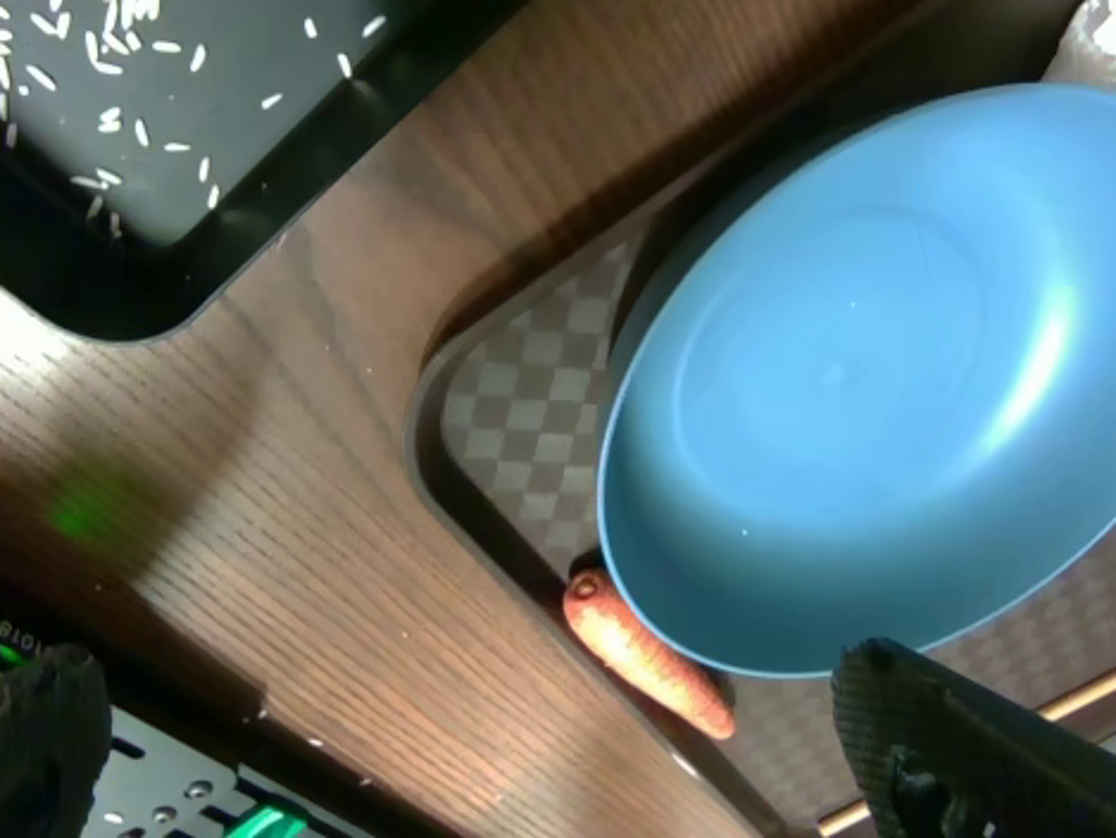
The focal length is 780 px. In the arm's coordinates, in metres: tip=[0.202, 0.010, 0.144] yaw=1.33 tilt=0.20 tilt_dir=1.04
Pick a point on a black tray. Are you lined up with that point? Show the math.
Black tray: pixel (117, 289)
Where the gripper would land: (362, 274)
Offset right in the image ≈ -0.064 m
Offset up in the image ≈ 0.006 m
Image right, in the arm's axes = (cos(yaw), sin(yaw)) = (cos(1.33), sin(1.33)) = (0.238, 0.971)
Image up, in the arm's axes = (-sin(yaw), cos(yaw)) = (-0.971, 0.238)
Move = offset right × image right + offset up × image up = -0.064 × (0.238, 0.971) + 0.006 × (-0.971, 0.238) = (-0.021, -0.061) m
New position = tip + move = (0.202, 0.010) + (-0.021, -0.061) = (0.181, -0.051) m
Length of the move = √((-0.021)² + (-0.061)²) = 0.065 m
Lined up (within 0.02 m)? 0.065 ≥ 0.02, so no
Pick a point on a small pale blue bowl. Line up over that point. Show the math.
Small pale blue bowl: pixel (922, 372)
Where the gripper would land: (362, 274)
Offset right in the image ≈ 0.194 m
Offset up in the image ≈ -0.044 m
Image right, in the arm's axes = (cos(yaw), sin(yaw)) = (cos(1.33), sin(1.33)) = (0.238, 0.971)
Image up, in the arm's axes = (-sin(yaw), cos(yaw)) = (-0.971, 0.238)
Move = offset right × image right + offset up × image up = 0.194 × (0.238, 0.971) + (-0.044) × (-0.971, 0.238) = (0.089, 0.178) m
New position = tip + move = (0.202, 0.010) + (0.089, 0.178) = (0.291, 0.188) m
Length of the move = √(0.089² + 0.178²) = 0.199 m
Lined up before moving (within 0.02 m)? 0.199 ≥ 0.02, so no
